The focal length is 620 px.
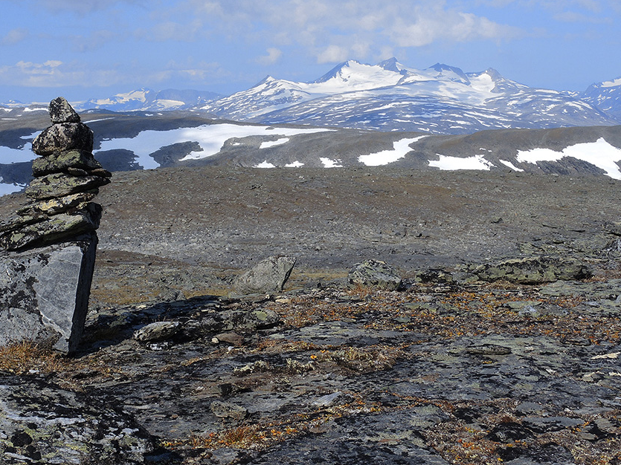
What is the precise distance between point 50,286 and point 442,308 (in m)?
9.56

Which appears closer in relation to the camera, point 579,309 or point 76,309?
point 76,309

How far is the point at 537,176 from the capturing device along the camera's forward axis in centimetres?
5909

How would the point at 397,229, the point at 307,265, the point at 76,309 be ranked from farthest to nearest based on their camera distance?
the point at 397,229 → the point at 307,265 → the point at 76,309

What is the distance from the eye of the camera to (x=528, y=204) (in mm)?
48259

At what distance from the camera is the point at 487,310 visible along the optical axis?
16.1 meters

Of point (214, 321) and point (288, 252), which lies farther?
point (288, 252)

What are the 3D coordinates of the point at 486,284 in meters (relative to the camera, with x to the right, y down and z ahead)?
(5.49, 1.64, 19.63)

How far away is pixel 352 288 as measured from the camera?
63.9ft

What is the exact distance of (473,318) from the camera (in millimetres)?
15465

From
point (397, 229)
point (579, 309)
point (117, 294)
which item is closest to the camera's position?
point (579, 309)

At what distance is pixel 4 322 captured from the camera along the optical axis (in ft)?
41.9

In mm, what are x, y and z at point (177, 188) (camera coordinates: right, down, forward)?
(-10008, -3322, 46667)

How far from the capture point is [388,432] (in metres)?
8.53

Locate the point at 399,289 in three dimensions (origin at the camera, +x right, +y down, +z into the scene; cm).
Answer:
(280, 179, 1973)

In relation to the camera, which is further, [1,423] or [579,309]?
[579,309]

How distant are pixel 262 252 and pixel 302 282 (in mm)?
9989

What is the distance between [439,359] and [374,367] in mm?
1362

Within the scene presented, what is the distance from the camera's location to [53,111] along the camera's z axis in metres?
14.4

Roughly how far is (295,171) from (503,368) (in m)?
44.4

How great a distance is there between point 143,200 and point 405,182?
21636 millimetres

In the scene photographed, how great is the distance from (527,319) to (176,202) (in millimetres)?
32128

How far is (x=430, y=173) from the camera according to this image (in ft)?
188
